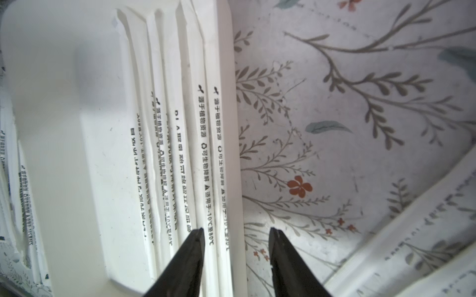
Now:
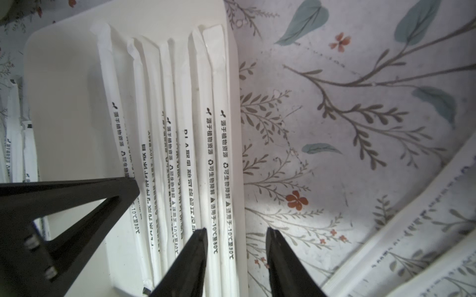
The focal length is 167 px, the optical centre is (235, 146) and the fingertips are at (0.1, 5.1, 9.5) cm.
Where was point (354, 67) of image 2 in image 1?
[367, 29]
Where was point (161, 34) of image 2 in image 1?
[147, 4]
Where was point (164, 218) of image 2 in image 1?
[157, 208]
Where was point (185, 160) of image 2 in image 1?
[177, 144]
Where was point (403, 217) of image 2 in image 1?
[424, 203]
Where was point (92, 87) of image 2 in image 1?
[79, 70]
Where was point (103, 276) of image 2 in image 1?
[98, 268]
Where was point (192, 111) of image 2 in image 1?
[182, 90]
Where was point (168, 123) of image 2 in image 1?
[158, 105]
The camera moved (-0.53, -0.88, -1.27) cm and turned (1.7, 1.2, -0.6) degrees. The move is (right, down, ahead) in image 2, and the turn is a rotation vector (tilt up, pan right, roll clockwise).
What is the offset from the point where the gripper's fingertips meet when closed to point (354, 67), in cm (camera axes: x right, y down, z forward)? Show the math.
Same point in image 1: (367, 29)
Lens distortion: small
Without the rotation = (367, 29) rotated by (-1.7, -1.2, 0.6) degrees = (360, 39)
Parallax in y = 39 - 67 = -28 px
Pixels from centre = 39 - 146 = -107 px
Depth = (focal length * move down - pixels from centre * move ahead) / parallax = (167 * (-0.88) - (-107) * (-1.27)) / (-28) = (-146.96 - 135.89) / (-28) = -282.85 / (-28) = 10.1 cm
Right of the camera ≈ 7.2 cm
Down from the camera ≈ -4.4 cm
From the fingertips = (right, down, depth) - fingertips = (7.2, -4.4, 10.1) - (0.1, 5.1, 9.5) = (7.1, -9.5, 0.6) cm
Between the fingers? no
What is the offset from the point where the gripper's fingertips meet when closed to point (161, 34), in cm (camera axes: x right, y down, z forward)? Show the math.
Same point in image 1: (147, 4)
Lens distortion: small
Without the rotation = (147, 4) rotated by (-1.7, -1.2, 0.6) degrees = (146, 10)
Parallax in y = 10 - 34 = -24 px
Pixels from centre = 10 - 146 = -136 px
Depth = (focal length * move down - pixels from centre * move ahead) / parallax = (167 * (-0.88) - (-136) * (-1.27)) / (-24) = (-146.96 - 172.72) / (-24) = -319.68 / (-24) = 13.3 cm
Right of the camera ≈ -5.9 cm
Down from the camera ≈ -8.3 cm
From the fingertips = (right, down, depth) - fingertips = (-5.9, -8.3, 13.3) - (0.1, 5.1, 9.5) = (-6.0, -13.4, 3.8) cm
Between the fingers? no
